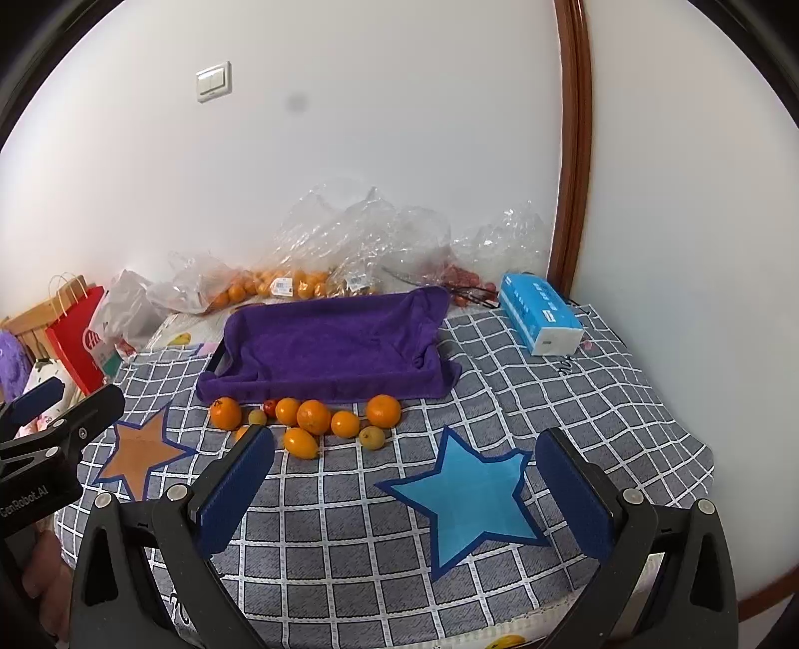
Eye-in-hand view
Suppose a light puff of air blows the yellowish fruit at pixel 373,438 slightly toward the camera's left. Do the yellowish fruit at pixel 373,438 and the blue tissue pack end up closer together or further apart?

Further apart

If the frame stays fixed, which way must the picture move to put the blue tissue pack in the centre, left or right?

Left

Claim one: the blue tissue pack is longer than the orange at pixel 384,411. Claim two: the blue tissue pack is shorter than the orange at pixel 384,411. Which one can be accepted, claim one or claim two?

Claim one

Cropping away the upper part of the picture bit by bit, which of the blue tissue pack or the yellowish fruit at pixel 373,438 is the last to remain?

The yellowish fruit

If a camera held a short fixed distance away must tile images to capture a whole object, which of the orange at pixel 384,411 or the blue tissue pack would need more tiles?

The blue tissue pack

